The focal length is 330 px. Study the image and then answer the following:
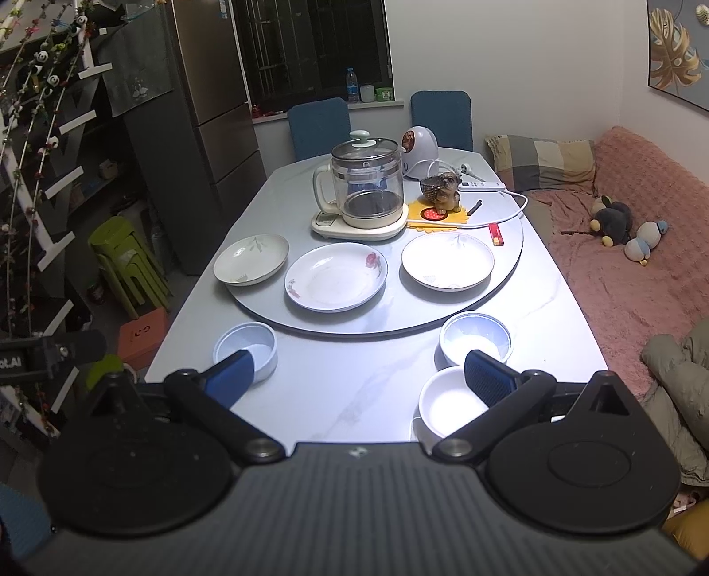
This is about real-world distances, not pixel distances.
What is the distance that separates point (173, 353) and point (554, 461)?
2.308ft

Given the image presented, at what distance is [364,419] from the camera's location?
0.456m

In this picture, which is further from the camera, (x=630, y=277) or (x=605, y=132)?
(x=605, y=132)

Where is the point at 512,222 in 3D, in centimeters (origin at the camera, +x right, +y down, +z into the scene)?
(39.2, -12.7, 77.7)

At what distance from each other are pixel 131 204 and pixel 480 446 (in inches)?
113.92

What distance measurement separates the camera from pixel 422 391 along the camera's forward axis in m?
0.434

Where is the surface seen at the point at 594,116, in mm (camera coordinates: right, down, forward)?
(1537, -1019, 1575)

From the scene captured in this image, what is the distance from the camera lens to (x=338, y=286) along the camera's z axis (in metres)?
0.647

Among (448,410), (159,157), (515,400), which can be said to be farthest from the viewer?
(159,157)

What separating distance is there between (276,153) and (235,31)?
35.85 inches

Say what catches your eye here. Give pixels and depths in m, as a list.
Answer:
- white bowl [450,404]: 0.445 m
- blue bowl [475,340]: 0.542 m

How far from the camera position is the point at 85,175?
1.723 m

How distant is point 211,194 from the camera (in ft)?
5.481

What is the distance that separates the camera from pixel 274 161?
6.912 ft

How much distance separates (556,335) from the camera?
51.8cm

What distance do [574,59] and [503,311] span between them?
6.343 ft

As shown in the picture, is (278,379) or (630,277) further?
(630,277)

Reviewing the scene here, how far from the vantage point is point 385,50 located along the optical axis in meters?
1.631
